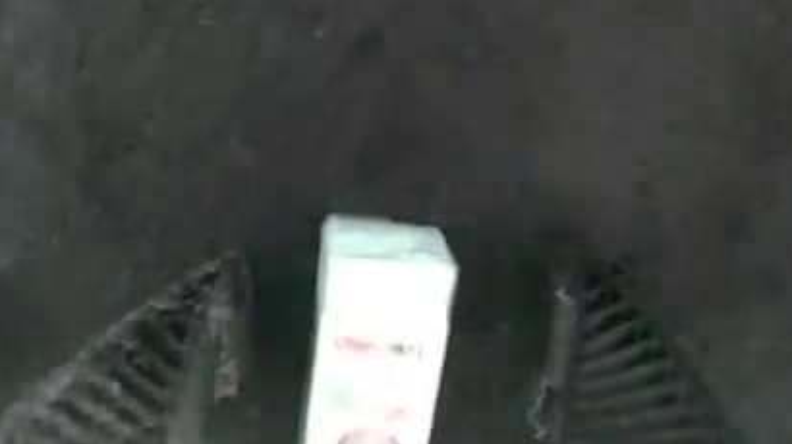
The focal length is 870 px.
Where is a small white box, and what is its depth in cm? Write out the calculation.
Pixel: (385, 273)
Opposite edges: (303, 426), (428, 440)
Apparent span = √((428 - 303)² + (440 - 426)²) = 126 px
Physical span ≈ 1.8 cm
Depth = focal length · physical span / apparent span = 870 · 1.8 / 126 = 12.4 cm
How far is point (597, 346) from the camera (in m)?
0.111
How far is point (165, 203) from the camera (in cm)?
12.8
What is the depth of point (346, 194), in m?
0.128
